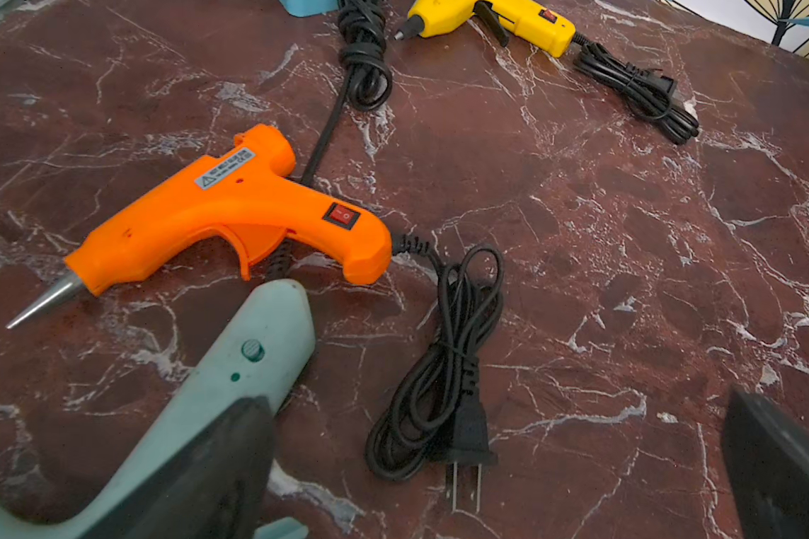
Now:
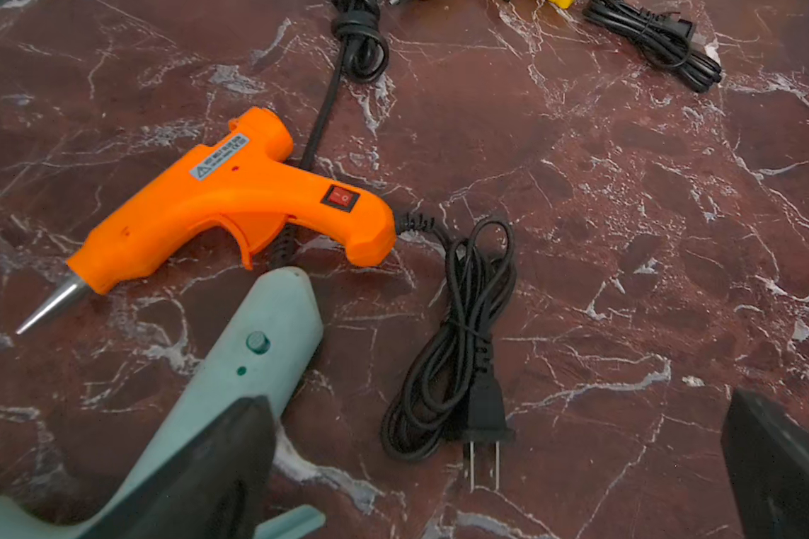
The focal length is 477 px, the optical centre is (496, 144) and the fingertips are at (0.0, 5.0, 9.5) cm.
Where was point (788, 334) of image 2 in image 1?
[756, 377]
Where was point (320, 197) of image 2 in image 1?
[322, 214]
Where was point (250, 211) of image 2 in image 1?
[252, 223]
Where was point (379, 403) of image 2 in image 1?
[365, 421]
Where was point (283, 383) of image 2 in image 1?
[275, 391]
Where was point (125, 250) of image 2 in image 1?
[126, 251]
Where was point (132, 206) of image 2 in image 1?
[135, 209]
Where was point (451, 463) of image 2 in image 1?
[433, 486]
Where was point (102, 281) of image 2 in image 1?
[99, 281]
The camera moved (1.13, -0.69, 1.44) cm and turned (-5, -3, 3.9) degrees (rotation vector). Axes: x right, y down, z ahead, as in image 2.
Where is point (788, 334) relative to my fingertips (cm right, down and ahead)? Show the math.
In image 1: (756, 377)
Lens distortion: small, but non-square pixels can throw off triangulation
Depth by eye ≈ 26.7 cm
Right of the camera ≈ 16.4 cm
Down from the camera ≈ 10.0 cm
Offset = (right, down, depth) - fingertips = (16.4, 10.0, 26.7) - (0.0, 5.0, 9.5) = (16.4, 5.0, 17.2) cm
Would the fingertips close on that exact spot? no
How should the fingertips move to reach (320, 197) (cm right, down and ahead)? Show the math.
In image 1: (322, 214)
Lens distortion: small
Without the rotation = (322, 214) rotated by (5, 3, -3.9) degrees = (355, 182)
Parallax in x = 355 - 320 = 35 px
Pixels from centre = 355 - 496 = -141 px
Depth = (focal length × move right - pixels from centre × move ahead) / parallax = (477 × 1.13 - (-141) × 1.44) / 35 = (539.01 - (-203.04)) / 35 = 742.05 / 35 = 21.2 cm
Right of the camera ≈ -7.8 cm
Down from the camera ≈ 2.2 cm
Offset = (right, down, depth) - fingertips = (-7.8, 2.2, 21.2) - (0.0, 5.0, 9.5) = (-7.8, -2.8, 11.7) cm
Would the fingertips close on that exact spot? no
